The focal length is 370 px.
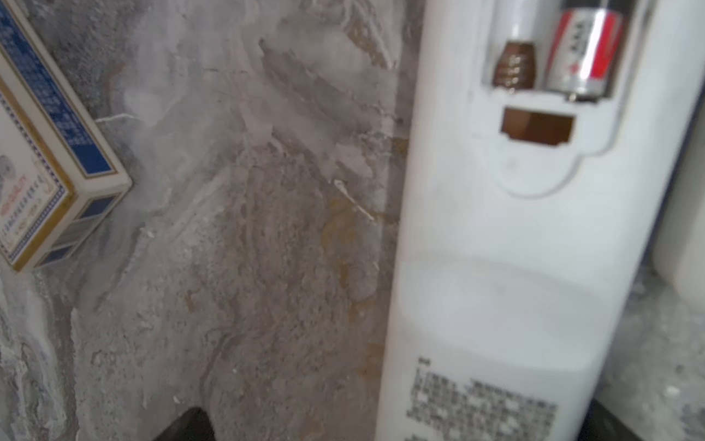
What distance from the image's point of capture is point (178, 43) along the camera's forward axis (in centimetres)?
11.3

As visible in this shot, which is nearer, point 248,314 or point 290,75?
point 290,75

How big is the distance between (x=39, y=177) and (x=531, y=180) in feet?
0.48

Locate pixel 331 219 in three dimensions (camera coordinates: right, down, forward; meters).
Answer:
(-0.006, 0.000, 0.109)

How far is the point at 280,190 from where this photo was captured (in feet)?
0.37

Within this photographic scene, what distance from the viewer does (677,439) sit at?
0.08 meters

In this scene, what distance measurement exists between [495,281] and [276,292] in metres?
0.07

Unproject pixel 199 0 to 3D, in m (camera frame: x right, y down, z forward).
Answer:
(-0.042, -0.057, 0.106)

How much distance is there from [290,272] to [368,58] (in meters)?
0.07

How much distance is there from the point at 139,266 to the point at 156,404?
2.53 inches

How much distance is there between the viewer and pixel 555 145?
2.49 inches

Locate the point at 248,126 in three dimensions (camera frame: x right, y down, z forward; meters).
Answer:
(-0.030, -0.026, 0.111)

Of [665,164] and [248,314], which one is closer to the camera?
[665,164]

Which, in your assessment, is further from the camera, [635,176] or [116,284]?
[116,284]

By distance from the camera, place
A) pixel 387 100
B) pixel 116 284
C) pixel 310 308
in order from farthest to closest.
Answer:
pixel 116 284 → pixel 310 308 → pixel 387 100

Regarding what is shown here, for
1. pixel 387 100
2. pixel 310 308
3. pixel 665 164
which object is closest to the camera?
pixel 665 164

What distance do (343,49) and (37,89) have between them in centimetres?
10.3

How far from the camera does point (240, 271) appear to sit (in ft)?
0.42

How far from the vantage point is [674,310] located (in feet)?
0.25

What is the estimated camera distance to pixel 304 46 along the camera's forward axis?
97 mm

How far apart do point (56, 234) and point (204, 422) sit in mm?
88

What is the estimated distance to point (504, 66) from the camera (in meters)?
0.06

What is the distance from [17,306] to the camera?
0.656ft
